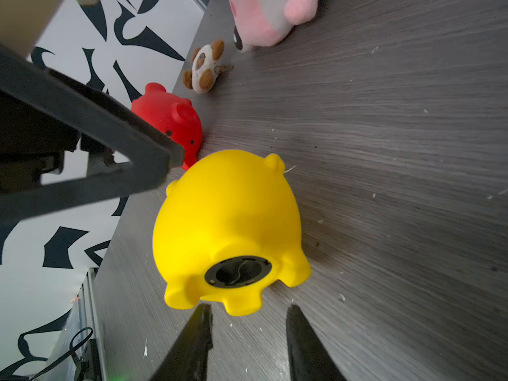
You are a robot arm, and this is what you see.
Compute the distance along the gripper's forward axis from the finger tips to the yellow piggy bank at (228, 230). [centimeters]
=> 3.1 cm
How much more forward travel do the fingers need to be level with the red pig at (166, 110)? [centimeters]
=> 23.9 cm
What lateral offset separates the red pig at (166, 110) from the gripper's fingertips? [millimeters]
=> 122 mm left
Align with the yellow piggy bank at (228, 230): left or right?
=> Left
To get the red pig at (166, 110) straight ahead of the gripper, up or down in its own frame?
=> Up
